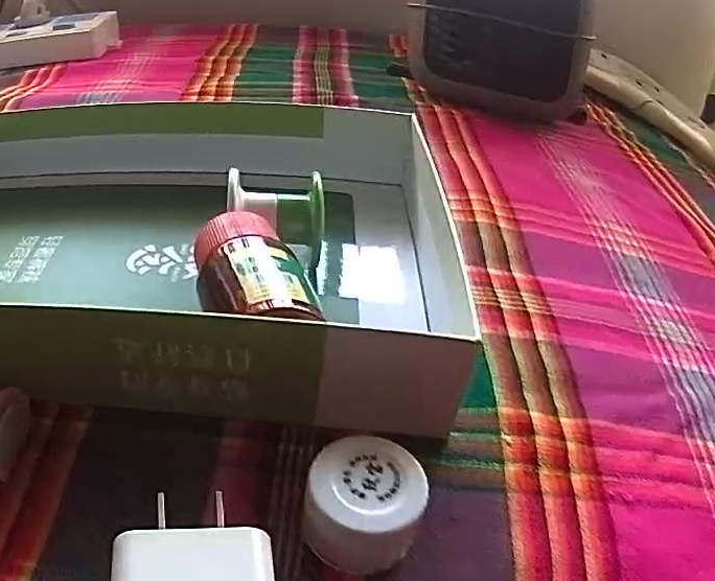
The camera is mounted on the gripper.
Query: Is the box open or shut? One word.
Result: Open
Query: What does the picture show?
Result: A box holding a red-capped bottle and a green-and-white spool sits on a colorful striped cloth, with a white-capped container and a white plug adapter in front of it.
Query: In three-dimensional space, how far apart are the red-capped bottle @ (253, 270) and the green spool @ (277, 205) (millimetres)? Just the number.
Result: 48
